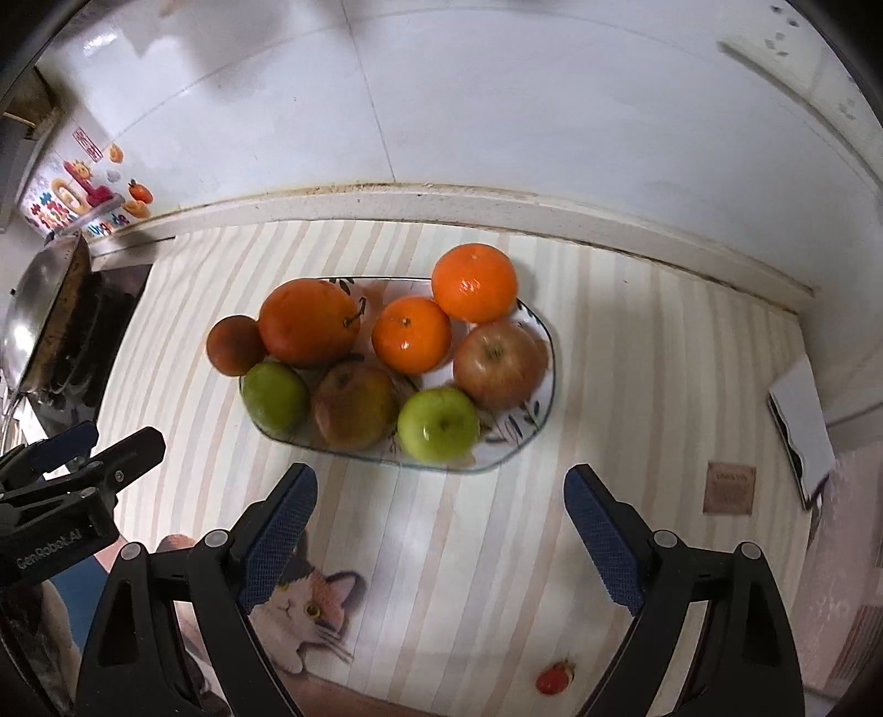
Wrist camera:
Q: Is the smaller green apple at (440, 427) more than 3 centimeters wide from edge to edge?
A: Yes.
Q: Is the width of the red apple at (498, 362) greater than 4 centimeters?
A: Yes.
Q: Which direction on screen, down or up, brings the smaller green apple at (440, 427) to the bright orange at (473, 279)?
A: up
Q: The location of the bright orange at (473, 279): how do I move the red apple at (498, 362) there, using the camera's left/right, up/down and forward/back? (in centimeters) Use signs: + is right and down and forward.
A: [-1.3, -5.7, +1.6]
